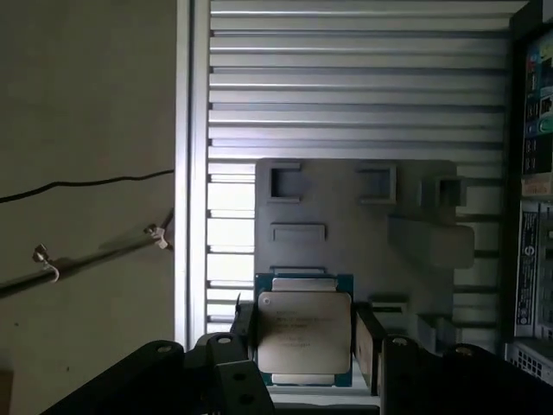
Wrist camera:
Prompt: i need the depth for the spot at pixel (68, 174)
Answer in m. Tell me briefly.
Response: The range from the camera to the spot at pixel (68, 174) is 1.21 m.

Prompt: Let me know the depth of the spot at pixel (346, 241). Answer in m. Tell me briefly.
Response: Relative to the camera, the spot at pixel (346, 241) sits at a depth of 0.37 m.

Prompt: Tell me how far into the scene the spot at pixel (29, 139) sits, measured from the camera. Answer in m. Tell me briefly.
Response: Along the camera's viewing axis, the spot at pixel (29, 139) is 1.21 m out.

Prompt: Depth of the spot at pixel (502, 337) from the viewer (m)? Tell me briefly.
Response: The spot at pixel (502, 337) has a depth from the camera of 0.37 m.

